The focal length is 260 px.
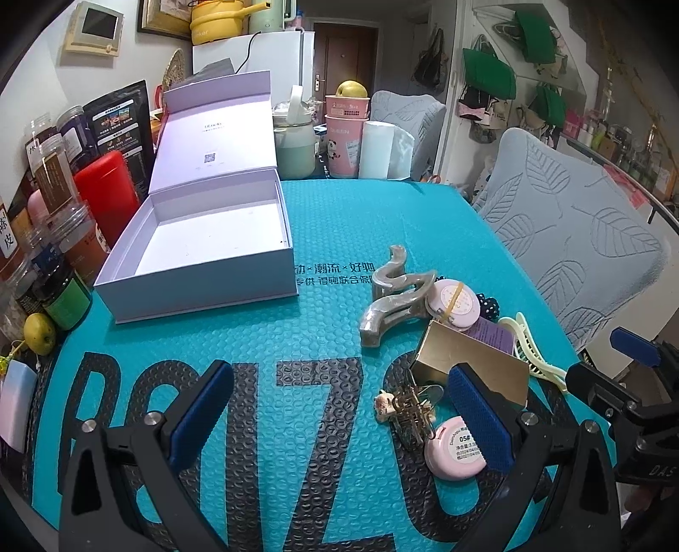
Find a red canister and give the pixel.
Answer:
(108, 191)

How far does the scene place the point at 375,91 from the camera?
292.4 cm

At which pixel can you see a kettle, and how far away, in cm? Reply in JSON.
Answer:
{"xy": [294, 144], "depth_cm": 42.6}

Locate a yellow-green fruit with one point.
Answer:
(38,333)

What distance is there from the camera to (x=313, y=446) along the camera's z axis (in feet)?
0.526

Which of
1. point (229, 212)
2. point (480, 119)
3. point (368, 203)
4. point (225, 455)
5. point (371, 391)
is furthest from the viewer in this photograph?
point (480, 119)

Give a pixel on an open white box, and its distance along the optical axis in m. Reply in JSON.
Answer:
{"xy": [203, 251], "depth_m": 0.306}

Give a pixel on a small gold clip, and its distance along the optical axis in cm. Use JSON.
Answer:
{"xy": [409, 409], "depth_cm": 15.7}

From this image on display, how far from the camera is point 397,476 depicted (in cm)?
14.4

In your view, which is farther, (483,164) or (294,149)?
(483,164)

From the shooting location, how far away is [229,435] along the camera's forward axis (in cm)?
15.8

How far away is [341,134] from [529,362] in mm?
471

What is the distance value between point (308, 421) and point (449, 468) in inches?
4.20

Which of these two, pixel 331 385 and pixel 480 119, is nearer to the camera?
pixel 331 385

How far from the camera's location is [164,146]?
0.345 meters

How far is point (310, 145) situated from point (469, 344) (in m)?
0.445

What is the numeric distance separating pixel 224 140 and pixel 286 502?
0.488 meters

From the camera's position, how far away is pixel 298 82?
81.5 centimetres

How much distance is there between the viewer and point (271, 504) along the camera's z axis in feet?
0.412

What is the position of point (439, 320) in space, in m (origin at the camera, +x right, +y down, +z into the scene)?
(0.093, 0.030, 0.224)

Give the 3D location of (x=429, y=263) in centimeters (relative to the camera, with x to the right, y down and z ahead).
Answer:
(11.4, -2.9, 31.0)

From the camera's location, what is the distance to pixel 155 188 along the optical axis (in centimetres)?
32.6

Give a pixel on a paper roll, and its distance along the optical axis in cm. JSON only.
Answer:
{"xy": [376, 148], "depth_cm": 44.7}
